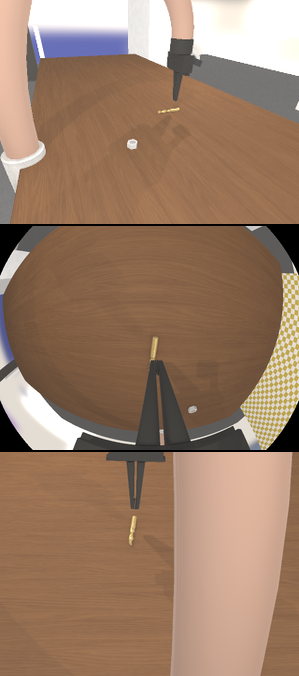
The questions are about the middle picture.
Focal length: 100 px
### Depth of pixel [68, 321] from the viewer? Answer in meters.
0.17 m

### Could you estimate how far pixel [182, 361] is from the camera? Answer in meters.
0.19 m

### Estimate depth: the nut at [192, 408]. Answer in meters.
0.25 m

### Say the depth of pixel [99, 344]. Answer in meters.
0.18 m

### For this image, determine the depth of pixel [94, 375]. Answer in meters.
0.22 m

### Give me the range from the camera to pixel [98, 268]. Answer in meters.
0.13 m

